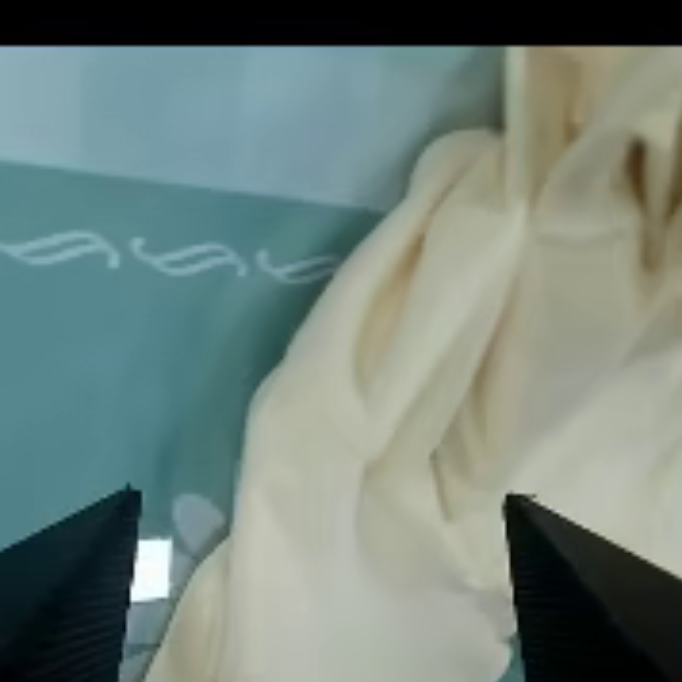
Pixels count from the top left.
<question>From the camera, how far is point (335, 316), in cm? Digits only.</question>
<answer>27.2</answer>
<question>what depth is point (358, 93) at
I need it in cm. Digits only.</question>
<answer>25.5</answer>
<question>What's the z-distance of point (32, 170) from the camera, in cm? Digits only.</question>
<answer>21.2</answer>
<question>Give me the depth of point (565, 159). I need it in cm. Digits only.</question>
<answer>29.5</answer>
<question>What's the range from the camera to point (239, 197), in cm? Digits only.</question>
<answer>24.4</answer>
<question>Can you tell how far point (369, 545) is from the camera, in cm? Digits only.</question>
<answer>30.8</answer>
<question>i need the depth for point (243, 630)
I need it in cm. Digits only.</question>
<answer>28.8</answer>
